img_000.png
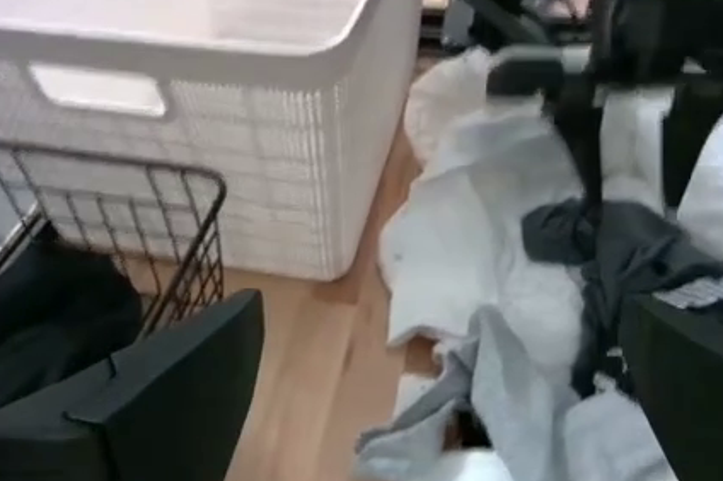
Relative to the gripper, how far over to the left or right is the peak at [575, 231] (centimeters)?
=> 12.3 cm right
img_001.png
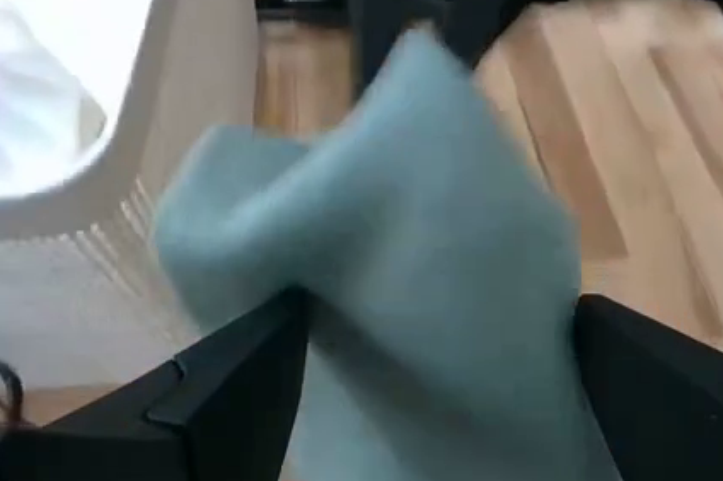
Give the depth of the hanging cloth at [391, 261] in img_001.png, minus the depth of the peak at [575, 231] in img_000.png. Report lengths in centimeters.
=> -31.1 cm
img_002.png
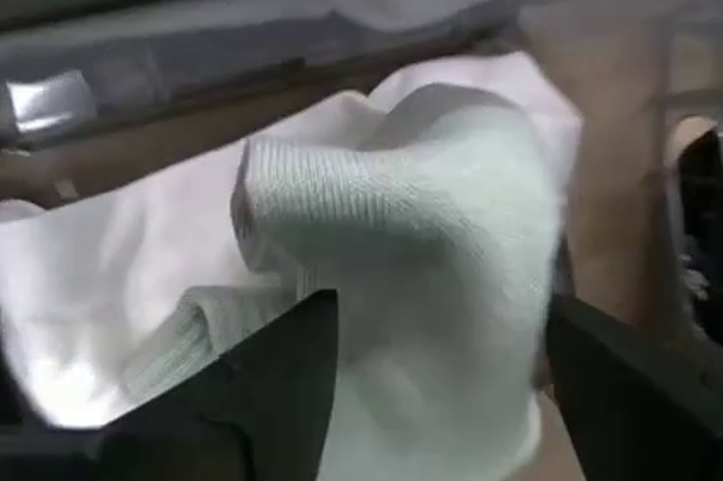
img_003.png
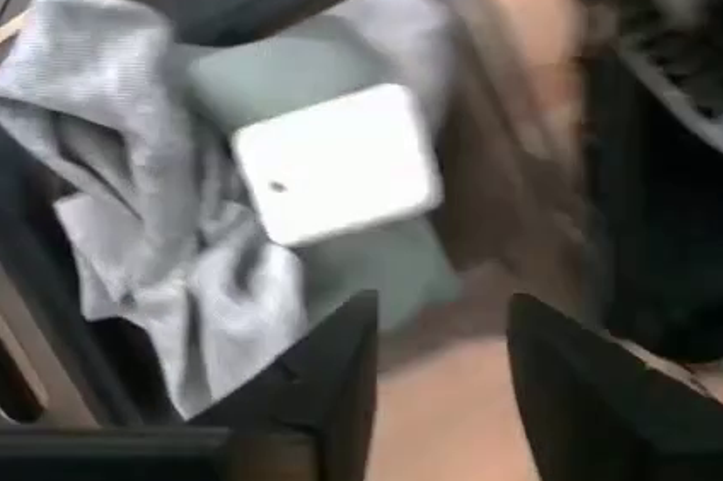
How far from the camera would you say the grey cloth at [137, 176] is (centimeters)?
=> 15.4 cm
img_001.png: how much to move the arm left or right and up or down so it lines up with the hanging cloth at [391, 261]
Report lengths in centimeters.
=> 1.1 cm left and 1.7 cm up
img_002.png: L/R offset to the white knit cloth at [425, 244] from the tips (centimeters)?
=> 0.4 cm left
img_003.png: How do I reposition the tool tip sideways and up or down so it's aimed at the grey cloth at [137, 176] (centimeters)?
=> 8.3 cm left and 1.7 cm up
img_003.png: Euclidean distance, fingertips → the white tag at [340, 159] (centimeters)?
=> 6.3 cm
